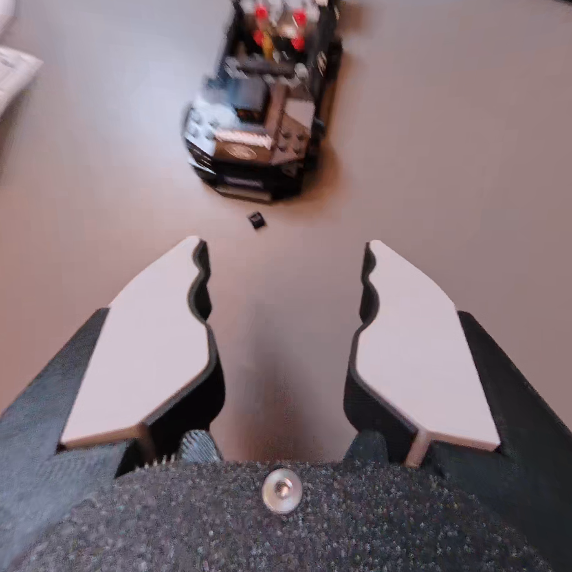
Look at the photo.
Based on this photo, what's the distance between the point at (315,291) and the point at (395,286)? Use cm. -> ~8.4 cm
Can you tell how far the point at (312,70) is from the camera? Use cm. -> I'd say 17.2 cm.
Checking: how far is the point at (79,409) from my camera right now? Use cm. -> Depth: 6.6 cm.
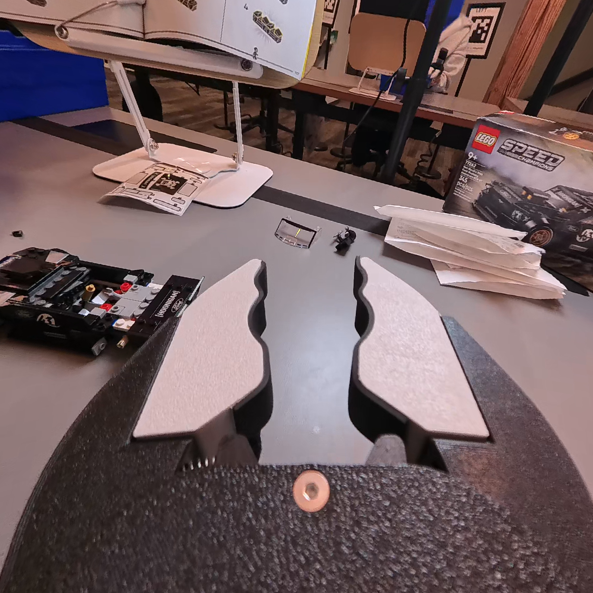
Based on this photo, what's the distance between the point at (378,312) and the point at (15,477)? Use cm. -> ~20.6 cm
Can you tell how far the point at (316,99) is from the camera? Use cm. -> I'd say 153.8 cm.
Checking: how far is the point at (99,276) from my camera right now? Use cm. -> Depth: 25.7 cm.
